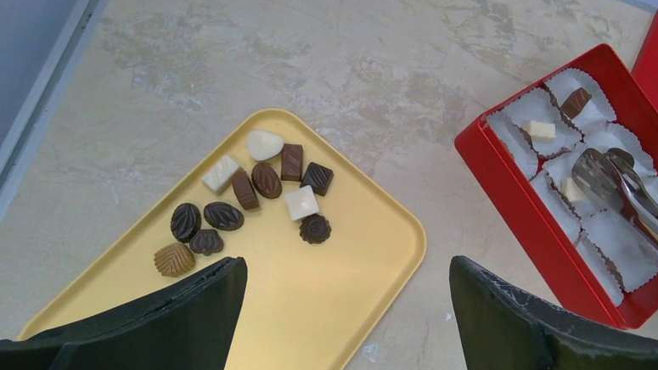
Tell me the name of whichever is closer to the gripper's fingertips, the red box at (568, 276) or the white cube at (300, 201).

white cube

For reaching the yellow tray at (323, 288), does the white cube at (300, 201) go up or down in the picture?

down

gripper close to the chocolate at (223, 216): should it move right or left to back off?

right

